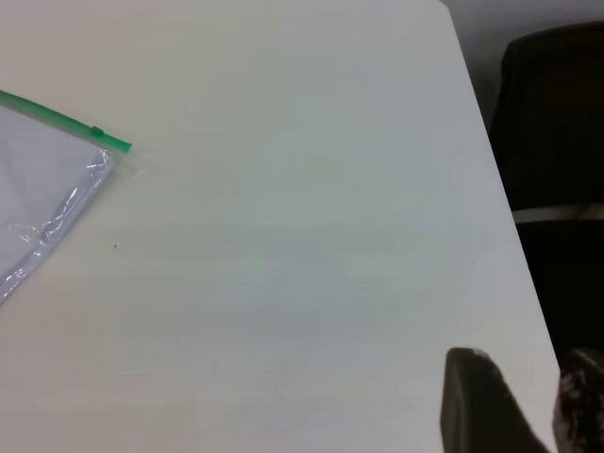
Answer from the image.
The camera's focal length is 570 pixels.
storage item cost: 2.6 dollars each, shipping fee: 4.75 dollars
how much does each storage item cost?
2.6 dollars

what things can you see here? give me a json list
["pale tabletop", "clear plastic bag with green zipper", "black object beyond the table", "dark gripper fingers"]

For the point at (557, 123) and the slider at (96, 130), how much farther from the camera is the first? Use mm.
270 mm

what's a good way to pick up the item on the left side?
pinch it gently by an edge, since it's thin and floppy

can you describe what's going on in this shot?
a mostly bare, pale tabletop fills the view, with part of a clear plastic bag with a green zip closure poking in from the left. something black sits past the table's right edge, and dark gripper fingers show at the bottom right.

